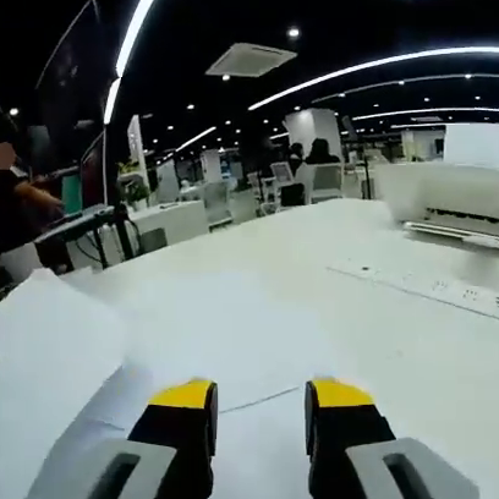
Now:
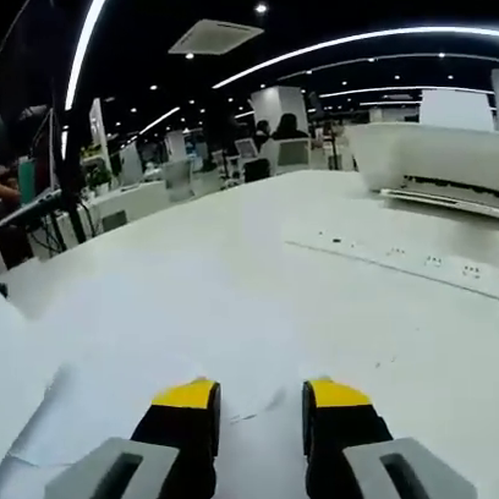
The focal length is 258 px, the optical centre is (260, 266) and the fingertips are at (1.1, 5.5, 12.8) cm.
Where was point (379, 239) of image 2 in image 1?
[400, 267]
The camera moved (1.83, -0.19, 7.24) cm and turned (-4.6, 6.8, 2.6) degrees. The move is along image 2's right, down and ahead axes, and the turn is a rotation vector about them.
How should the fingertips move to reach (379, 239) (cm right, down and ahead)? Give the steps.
Match in image 1: (400, 267)
Lens distortion: too large to triangulate
Depth by eye ≈ 27.5 cm
Right of the camera ≈ 13.9 cm
Down from the camera ≈ -3.2 cm
Offset = (right, down, depth) − fingertips = (13.9, -3.2, 27.5) − (1.1, 5.5, 12.8) = (12.8, -8.7, 14.7) cm
Would the fingertips close on that exact spot? no
